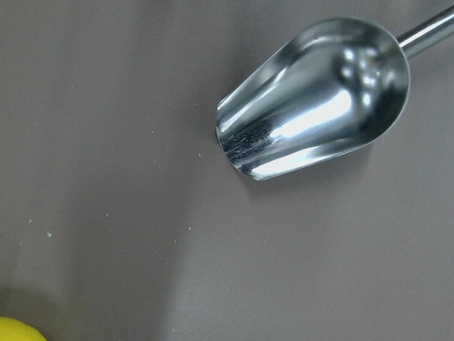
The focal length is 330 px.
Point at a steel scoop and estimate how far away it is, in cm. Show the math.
Pixel: (319, 99)
Opposite edges: (319, 22), (360, 147)
Size in pixels = sqrt((360 - 319)^2 + (147 - 22)^2) = 132 px
Actual size: about 9.7 cm
Distance from the camera = focal length * actual size / size in pixels = 330 * 9.7 / 132 = 24.2 cm
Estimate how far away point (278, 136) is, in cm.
26.5
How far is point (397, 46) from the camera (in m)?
0.231
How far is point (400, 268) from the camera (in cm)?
27.9
